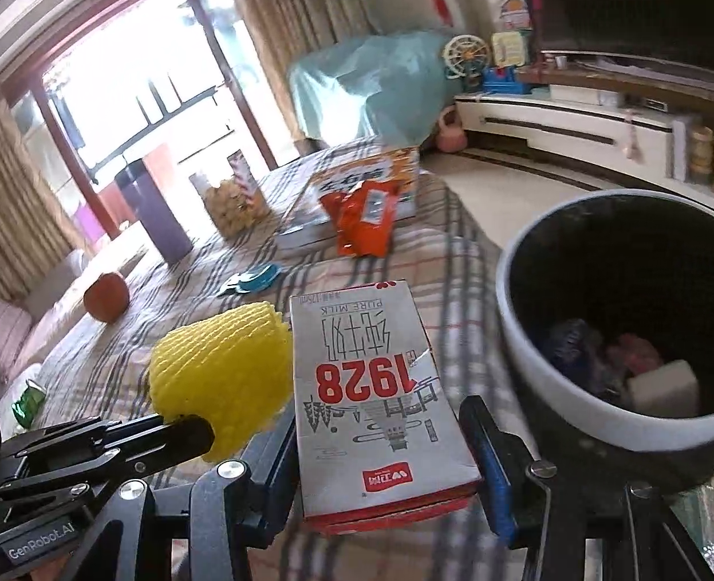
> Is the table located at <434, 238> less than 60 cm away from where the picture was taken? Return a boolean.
True
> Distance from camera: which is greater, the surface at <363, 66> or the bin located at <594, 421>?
The surface at <363, 66>.
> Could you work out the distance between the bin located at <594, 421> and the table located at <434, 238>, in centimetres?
19.6 cm.
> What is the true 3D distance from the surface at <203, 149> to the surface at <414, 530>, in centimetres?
51.4 cm.
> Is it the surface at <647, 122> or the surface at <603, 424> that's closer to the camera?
The surface at <603, 424>.
